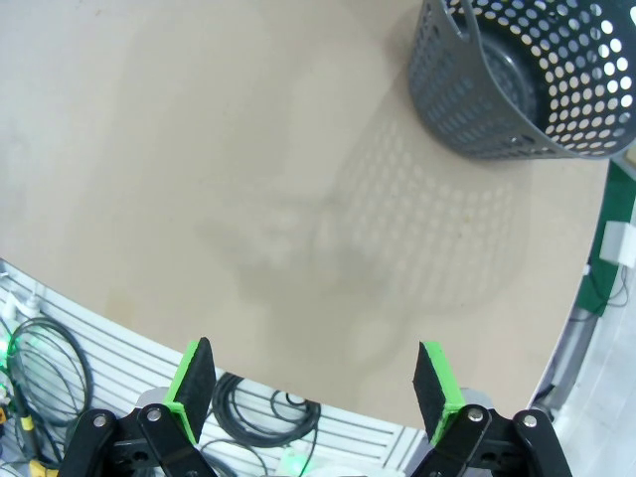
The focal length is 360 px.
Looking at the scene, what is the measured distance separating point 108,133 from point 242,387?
448mm

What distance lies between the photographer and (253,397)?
58.0cm

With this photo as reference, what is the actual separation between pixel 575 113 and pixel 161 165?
0.509 metres

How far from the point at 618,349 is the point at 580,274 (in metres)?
1.243

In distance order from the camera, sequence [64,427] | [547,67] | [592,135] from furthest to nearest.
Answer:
[64,427] → [547,67] → [592,135]

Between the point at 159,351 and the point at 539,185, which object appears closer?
the point at 539,185

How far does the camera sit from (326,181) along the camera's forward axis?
41.2 centimetres

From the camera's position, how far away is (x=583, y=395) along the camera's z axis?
48.76 inches

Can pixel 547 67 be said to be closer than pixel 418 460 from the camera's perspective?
Yes

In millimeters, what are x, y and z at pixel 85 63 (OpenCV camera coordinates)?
(-332, -262, 390)

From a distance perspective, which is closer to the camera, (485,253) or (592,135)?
(592,135)

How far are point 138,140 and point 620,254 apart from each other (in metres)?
1.655

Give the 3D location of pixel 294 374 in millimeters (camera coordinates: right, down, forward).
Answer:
(-30, 157, 427)

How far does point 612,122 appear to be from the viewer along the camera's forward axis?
0.277m

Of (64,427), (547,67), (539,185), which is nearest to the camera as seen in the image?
(547,67)

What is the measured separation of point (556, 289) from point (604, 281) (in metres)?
1.248

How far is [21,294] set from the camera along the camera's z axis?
0.537m

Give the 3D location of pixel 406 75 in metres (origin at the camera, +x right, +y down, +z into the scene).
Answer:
(0.108, -0.211, 0.400)

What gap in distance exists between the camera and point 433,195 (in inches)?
16.43

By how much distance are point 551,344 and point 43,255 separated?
74.4cm

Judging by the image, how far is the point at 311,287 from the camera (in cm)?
42.0

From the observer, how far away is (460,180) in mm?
417

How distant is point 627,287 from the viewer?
119.6cm
